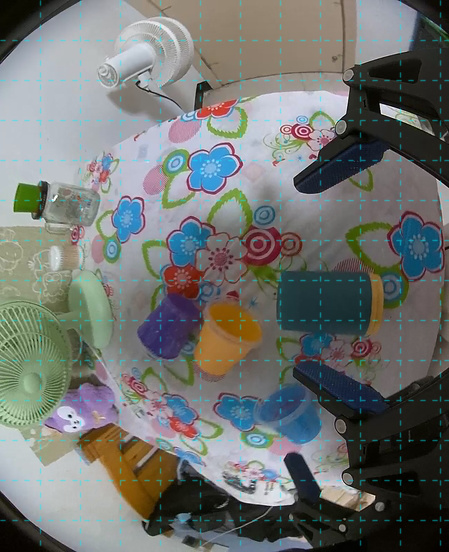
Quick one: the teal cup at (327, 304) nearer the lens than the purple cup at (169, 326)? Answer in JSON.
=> {"answer": true}
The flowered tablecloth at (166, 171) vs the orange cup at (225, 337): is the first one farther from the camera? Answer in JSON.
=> {"answer": true}
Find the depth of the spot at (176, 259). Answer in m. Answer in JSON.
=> {"answer_m": 0.302}
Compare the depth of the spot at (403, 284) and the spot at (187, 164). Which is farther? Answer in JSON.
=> {"answer": "spot at (187, 164)"}
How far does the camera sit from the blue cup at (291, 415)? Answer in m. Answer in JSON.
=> {"answer_m": 0.195}
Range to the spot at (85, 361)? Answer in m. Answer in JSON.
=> {"answer_m": 0.434}
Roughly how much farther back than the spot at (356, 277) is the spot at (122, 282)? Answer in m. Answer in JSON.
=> {"answer_m": 0.156}
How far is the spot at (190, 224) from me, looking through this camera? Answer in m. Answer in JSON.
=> {"answer_m": 0.289}
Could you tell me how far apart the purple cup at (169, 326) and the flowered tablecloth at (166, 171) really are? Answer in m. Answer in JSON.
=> {"answer_m": 0.236}
